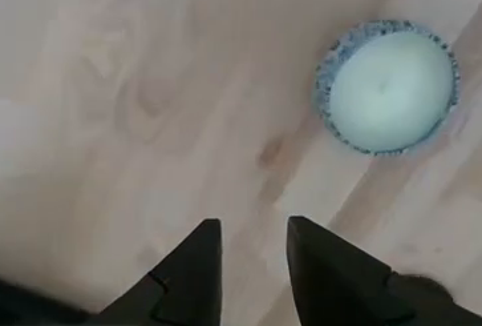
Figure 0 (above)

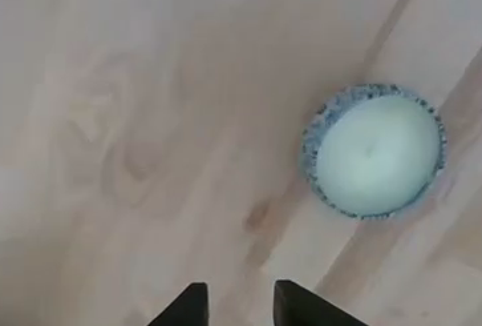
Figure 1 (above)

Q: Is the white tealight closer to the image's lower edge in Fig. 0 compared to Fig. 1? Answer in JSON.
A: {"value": "no"}
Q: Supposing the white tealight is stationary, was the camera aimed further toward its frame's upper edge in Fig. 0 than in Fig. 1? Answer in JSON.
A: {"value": "no"}
